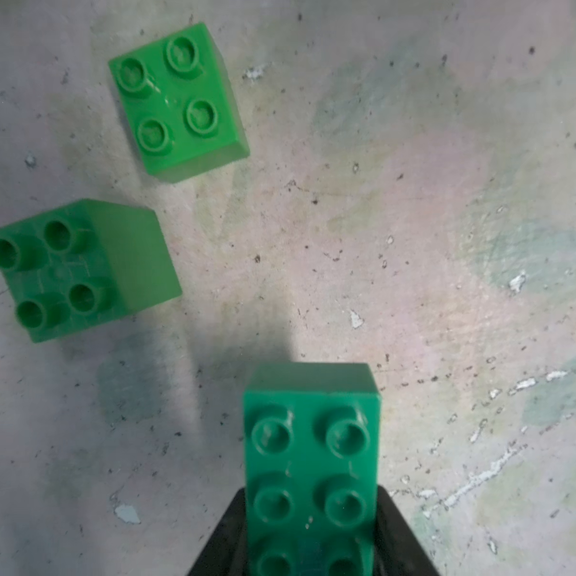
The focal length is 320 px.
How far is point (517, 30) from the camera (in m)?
0.104
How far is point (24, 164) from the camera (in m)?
0.118
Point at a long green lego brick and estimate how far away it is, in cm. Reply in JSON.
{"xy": [312, 463], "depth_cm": 7.2}
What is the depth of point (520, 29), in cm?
10.4
